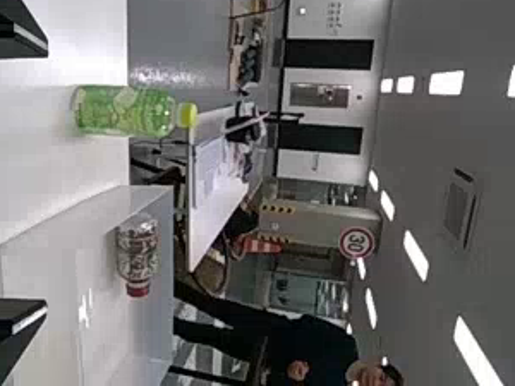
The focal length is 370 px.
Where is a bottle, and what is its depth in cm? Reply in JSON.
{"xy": [117, 110], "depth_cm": 45.0}
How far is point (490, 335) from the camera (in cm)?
312.7
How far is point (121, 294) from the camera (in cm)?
63.8
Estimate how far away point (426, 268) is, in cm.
472.7
